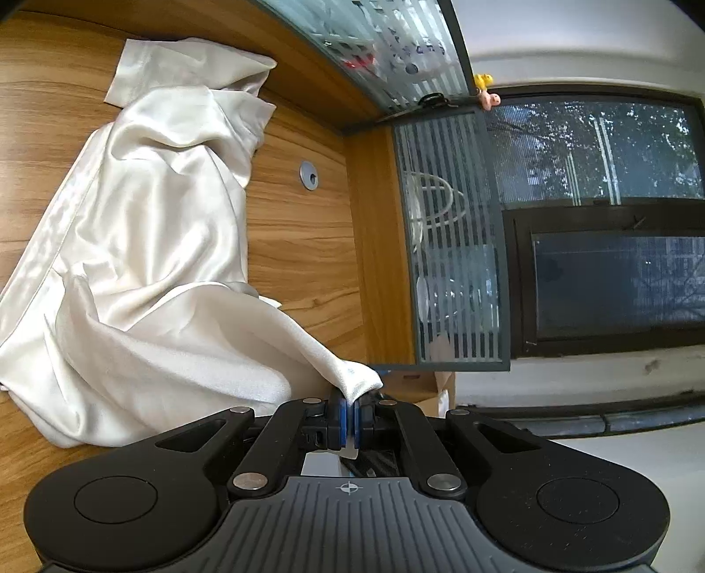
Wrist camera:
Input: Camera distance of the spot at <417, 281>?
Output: 0.731 m.
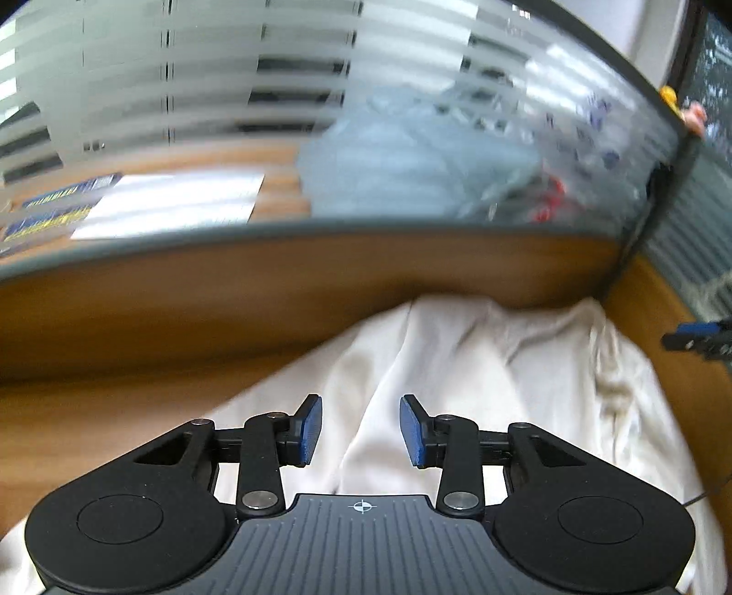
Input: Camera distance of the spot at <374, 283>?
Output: 0.284 m.
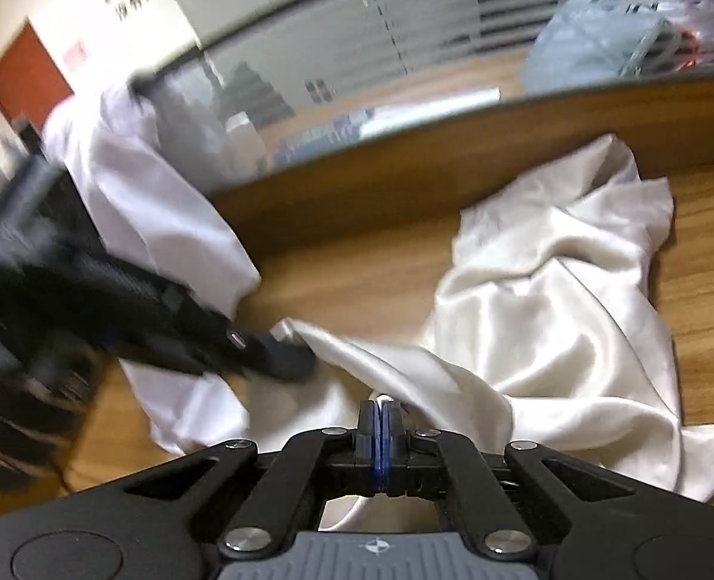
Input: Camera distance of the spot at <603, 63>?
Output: 0.431 m.
